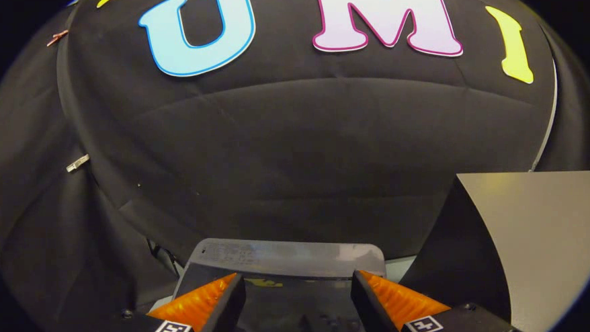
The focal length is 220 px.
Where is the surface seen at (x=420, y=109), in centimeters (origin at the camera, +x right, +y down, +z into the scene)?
(29.2, -16.2, 44.5)

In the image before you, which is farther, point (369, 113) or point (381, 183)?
point (381, 183)

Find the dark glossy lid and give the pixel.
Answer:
(293, 313)

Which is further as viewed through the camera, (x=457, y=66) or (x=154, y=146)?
(x=154, y=146)

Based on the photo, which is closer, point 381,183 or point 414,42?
point 414,42

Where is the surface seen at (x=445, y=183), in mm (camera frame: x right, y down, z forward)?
(445, 46, 539)

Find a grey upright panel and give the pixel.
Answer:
(541, 239)

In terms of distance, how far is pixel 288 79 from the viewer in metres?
0.46

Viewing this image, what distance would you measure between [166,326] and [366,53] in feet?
1.76

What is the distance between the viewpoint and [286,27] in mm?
385

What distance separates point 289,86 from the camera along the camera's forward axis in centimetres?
46.5

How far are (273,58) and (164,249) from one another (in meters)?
0.99

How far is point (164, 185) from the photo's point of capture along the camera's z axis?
682 millimetres

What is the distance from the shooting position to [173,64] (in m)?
0.44

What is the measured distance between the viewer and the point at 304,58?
0.43 metres

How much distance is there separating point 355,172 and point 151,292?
3.960 feet

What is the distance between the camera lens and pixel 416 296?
0.09 m

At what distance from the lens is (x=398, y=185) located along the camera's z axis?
1.875 feet

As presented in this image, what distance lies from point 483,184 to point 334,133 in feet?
1.28

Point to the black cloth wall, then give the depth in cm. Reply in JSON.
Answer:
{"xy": [300, 138], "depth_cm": 53.6}
